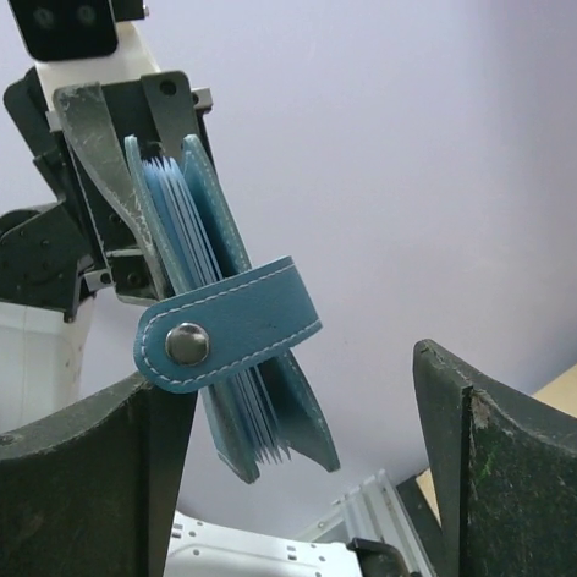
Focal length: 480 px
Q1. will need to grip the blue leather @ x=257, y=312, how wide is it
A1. I'd estimate 2.0 centimeters.

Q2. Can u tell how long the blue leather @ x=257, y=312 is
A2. I'd say 4.2 centimeters.

